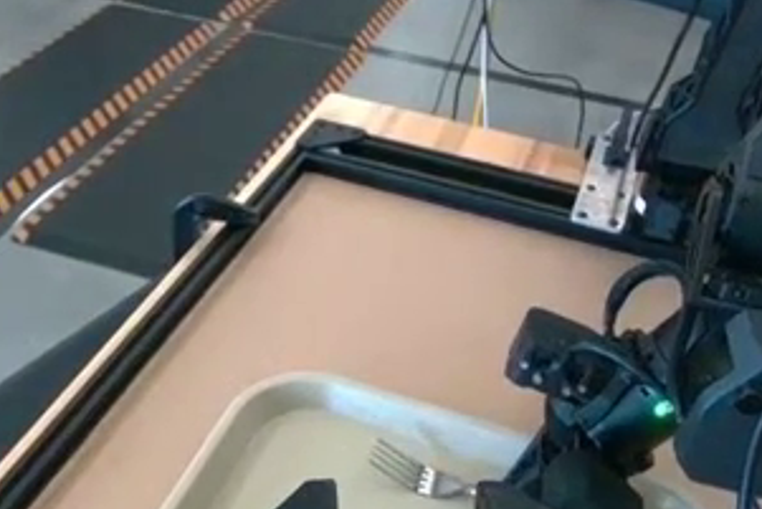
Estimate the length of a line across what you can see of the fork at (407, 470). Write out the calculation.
Actual span ≈ 7.2 cm
Opposite edges: (371, 453), (460, 496)
Span in the image = sqrt((460 - 371)^2 + (496 - 453)^2) = 99 px
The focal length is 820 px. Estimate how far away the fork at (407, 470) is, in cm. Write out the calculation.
Depth = focal length * actual span / span in the image = 820 * 7.2 / 99 = 59.6 cm
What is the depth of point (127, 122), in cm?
299.3
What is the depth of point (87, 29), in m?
3.547
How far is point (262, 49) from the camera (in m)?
3.450
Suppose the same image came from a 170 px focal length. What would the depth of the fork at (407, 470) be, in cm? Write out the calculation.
Depth = focal length * actual span / span in the image = 170 * 7.2 / 99 = 12.4 cm
